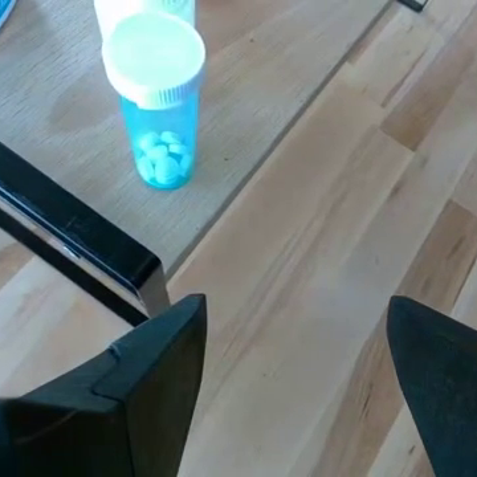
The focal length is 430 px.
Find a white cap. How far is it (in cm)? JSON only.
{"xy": [153, 45], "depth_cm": 11.0}
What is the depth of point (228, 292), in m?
0.30
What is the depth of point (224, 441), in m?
0.27
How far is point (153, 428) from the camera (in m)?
0.07
